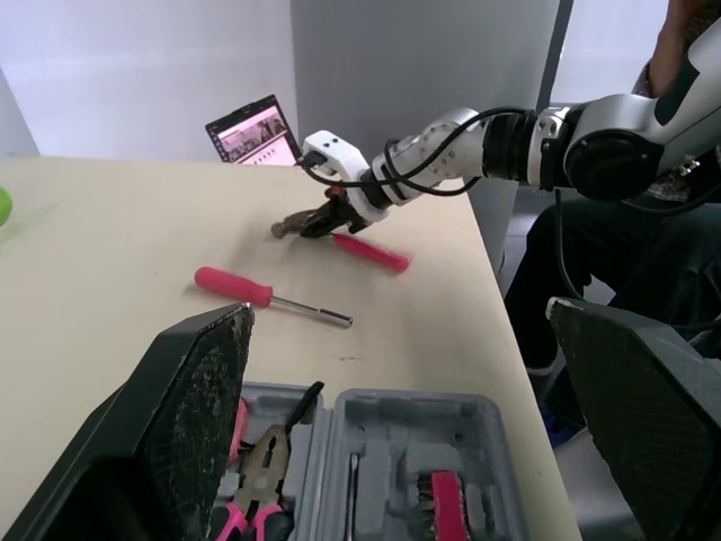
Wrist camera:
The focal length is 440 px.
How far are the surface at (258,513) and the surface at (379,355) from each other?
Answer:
16.1 cm
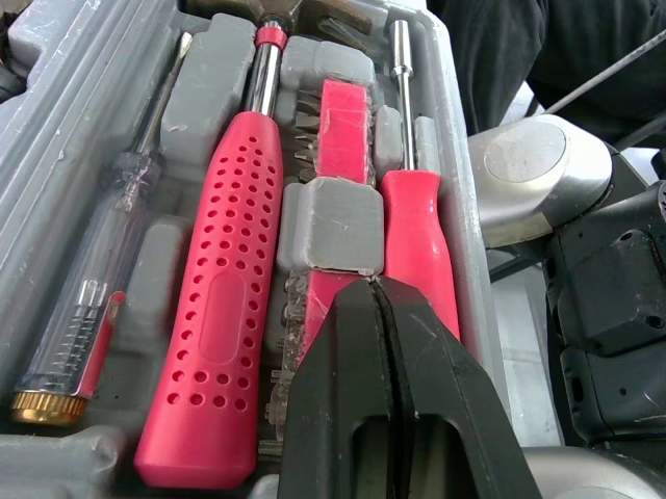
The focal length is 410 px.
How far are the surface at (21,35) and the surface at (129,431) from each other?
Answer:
11.2 cm
